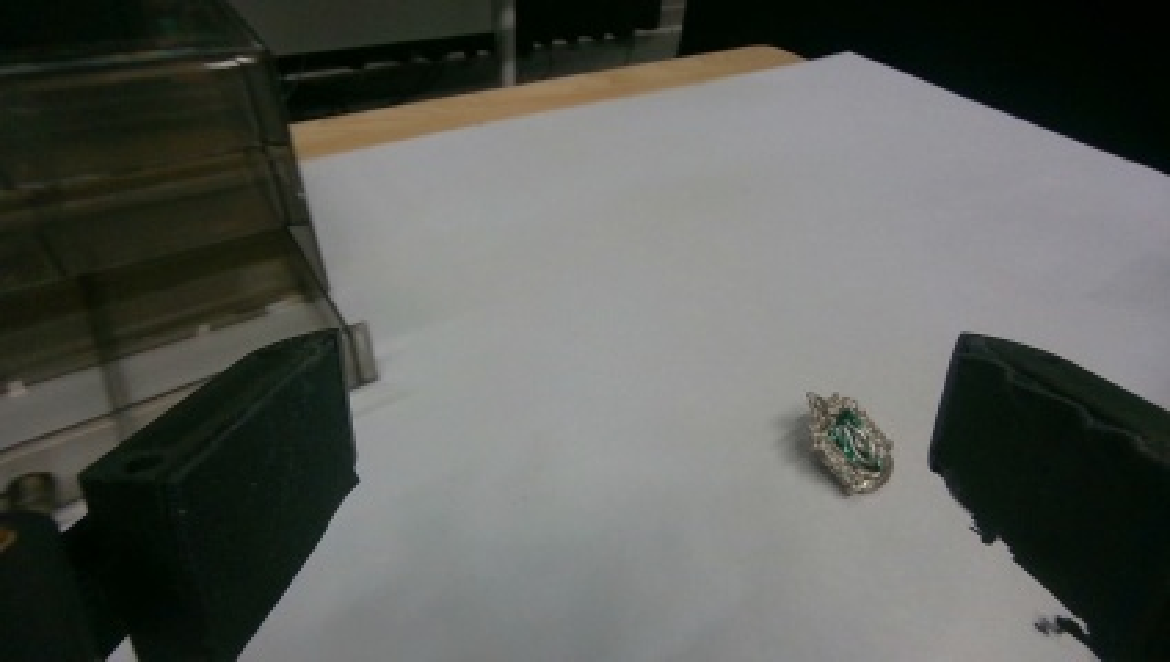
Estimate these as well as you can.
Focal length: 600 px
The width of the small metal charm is 36 mm.
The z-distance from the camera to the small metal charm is 210 mm.
